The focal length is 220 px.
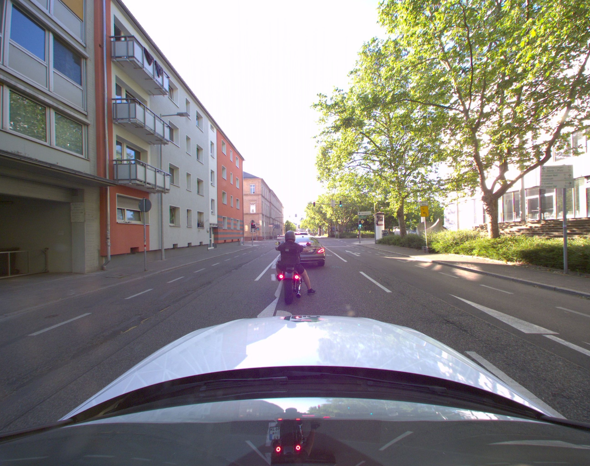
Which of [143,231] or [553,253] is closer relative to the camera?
[553,253]

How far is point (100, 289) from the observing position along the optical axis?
6.87m

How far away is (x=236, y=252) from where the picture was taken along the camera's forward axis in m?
19.8

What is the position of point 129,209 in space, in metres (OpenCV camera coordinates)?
(-8.68, -1.13, 11.30)

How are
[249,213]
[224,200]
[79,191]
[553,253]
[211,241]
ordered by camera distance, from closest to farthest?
1. [553,253]
2. [79,191]
3. [211,241]
4. [224,200]
5. [249,213]

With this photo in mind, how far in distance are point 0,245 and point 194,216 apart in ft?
30.9

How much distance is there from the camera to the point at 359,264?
10.5m

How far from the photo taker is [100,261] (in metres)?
9.51

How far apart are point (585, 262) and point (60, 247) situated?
1890cm

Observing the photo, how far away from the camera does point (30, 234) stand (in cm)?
909

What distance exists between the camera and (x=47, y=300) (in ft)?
18.6

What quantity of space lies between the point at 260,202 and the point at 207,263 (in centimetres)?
3733

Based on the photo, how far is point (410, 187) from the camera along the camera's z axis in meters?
22.7

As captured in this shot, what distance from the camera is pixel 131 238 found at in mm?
10986

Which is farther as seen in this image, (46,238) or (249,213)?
(249,213)

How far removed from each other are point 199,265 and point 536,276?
13684 mm

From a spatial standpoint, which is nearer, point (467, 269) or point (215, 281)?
point (215, 281)

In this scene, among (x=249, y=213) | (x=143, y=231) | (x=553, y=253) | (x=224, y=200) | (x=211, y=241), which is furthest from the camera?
(x=249, y=213)

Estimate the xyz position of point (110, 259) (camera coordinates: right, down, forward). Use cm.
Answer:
(-832, 119, 974)

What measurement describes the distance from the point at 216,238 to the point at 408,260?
17699mm

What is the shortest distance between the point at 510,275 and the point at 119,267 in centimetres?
1581

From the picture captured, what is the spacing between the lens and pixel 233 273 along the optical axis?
893 cm

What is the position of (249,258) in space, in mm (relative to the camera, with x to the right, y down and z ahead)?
(-3204, 1714, 14278)
